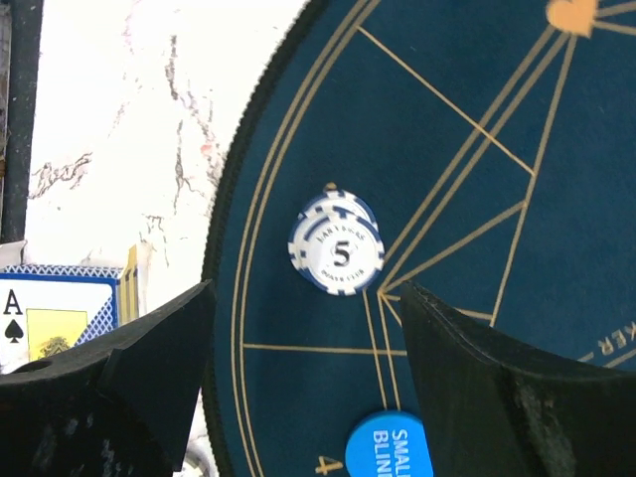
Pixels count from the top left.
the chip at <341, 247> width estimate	0.044 m.
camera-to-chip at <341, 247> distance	0.190 m.
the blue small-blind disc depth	0.208 m.
